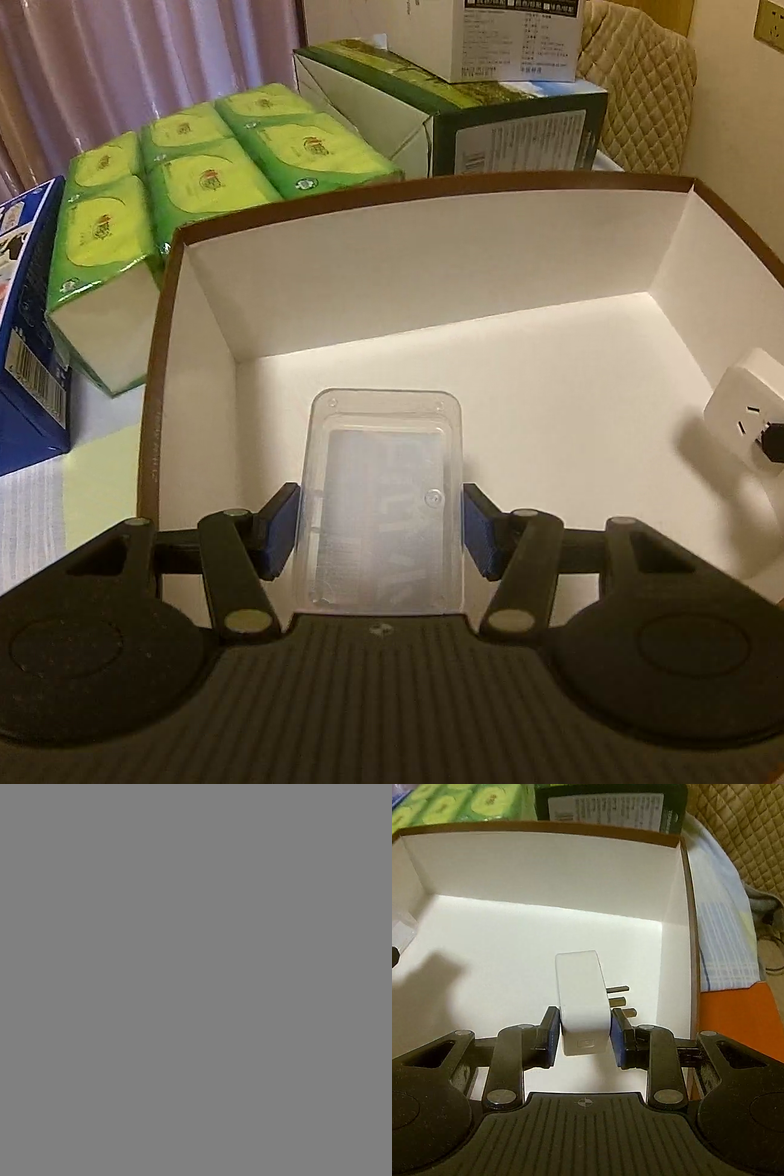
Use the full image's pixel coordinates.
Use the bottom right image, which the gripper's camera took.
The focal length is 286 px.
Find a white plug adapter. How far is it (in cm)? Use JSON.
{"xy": [581, 999], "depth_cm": 13.0}
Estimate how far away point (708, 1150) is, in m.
0.04
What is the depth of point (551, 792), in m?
0.31
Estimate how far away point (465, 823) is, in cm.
26.7
